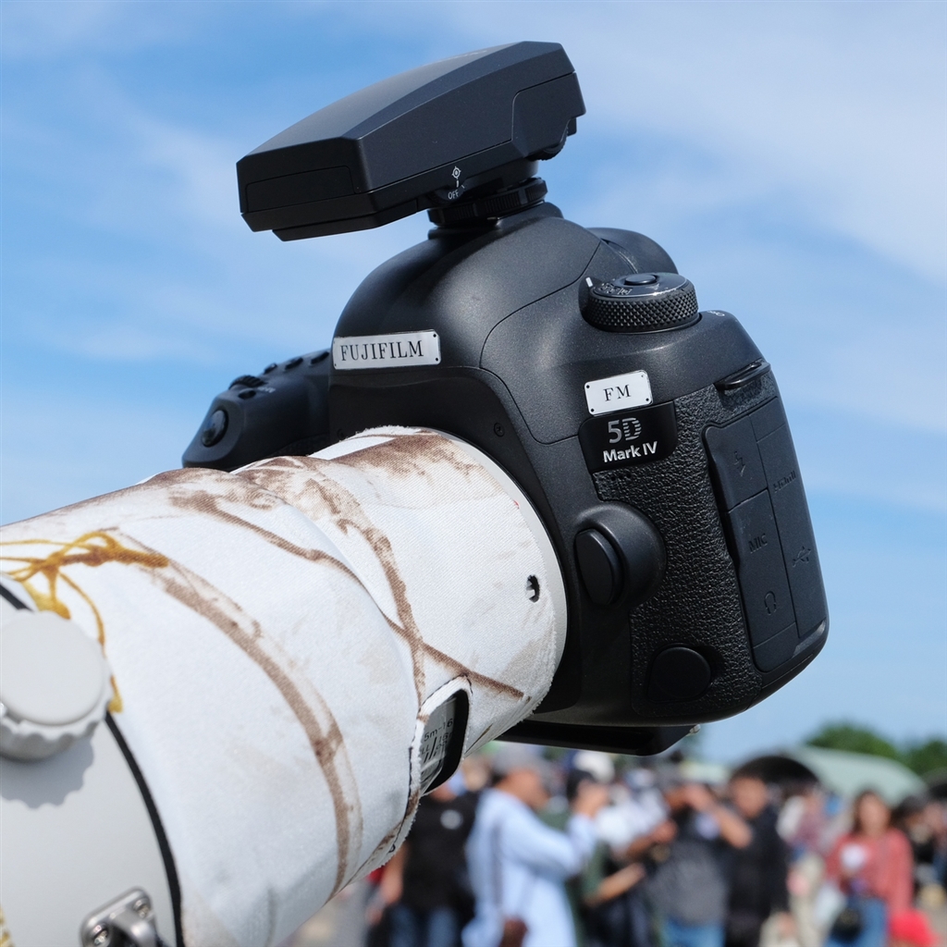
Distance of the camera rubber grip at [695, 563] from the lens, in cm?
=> 41.5 cm
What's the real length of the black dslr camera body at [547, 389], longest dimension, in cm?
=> 15.4 cm
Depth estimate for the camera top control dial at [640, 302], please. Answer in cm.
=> 41.7 cm
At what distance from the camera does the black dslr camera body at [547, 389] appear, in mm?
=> 414 mm
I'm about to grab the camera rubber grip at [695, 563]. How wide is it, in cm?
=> 3.3 cm
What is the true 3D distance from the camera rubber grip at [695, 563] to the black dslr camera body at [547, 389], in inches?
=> 1.9 in
